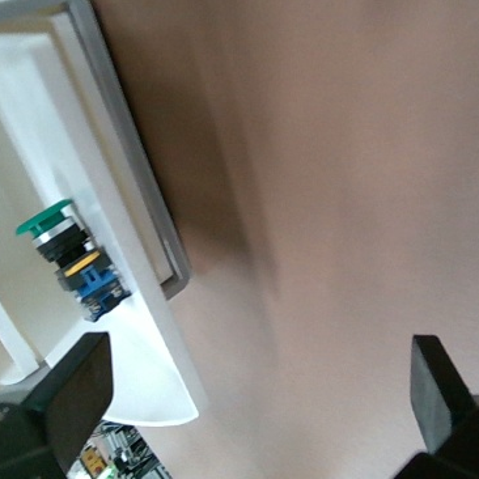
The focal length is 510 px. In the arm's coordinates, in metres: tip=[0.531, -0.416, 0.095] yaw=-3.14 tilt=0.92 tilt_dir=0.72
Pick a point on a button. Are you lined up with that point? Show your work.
Button: at (67, 244)
Going straight down, the gripper lands at: (430, 211)
Gap right in the image ~ -0.195 m
Gap up in the image ~ -0.083 m
Image right, in the arm's axes = (cos(yaw), sin(yaw)) = (cos(-3.14), sin(-3.14)) = (-1.000, -0.002)
Image up, in the arm's axes = (-sin(yaw), cos(yaw)) = (0.002, -1.000)
Move = gap right * image right + gap up * image up = -0.195 * (-1.000, -0.002) + (-0.083) * (0.002, -1.000) = (0.195, 0.083) m
Target = tip + move = (0.531, -0.416) + (0.195, 0.083) = (0.726, -0.333) m
Length of the move = sqrt(0.195**2 + 0.083**2) = 0.212 m
Lined up (within 0.02 m)? 0.212 >= 0.02, so no
